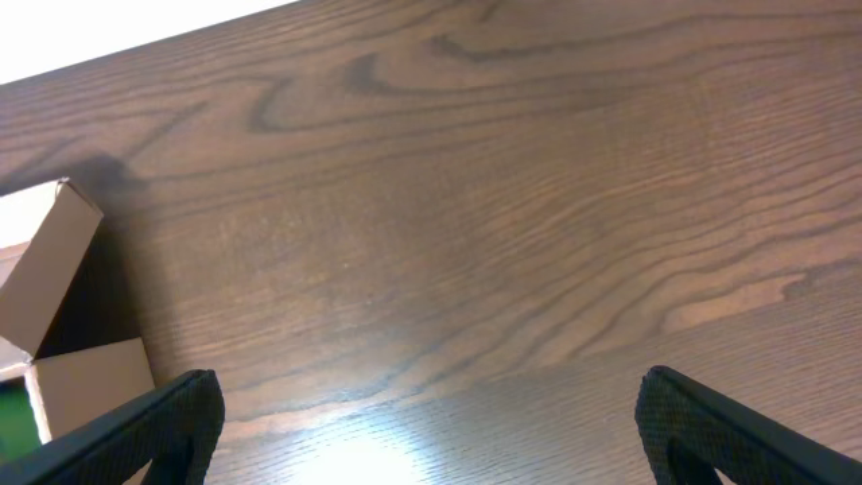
Sideways distance, fingertips to the lid near 49,216?

left by 27.1 cm

Estimate how much forward motion is left before the fingertips draw even with the lid near 49,216.

21.4 cm

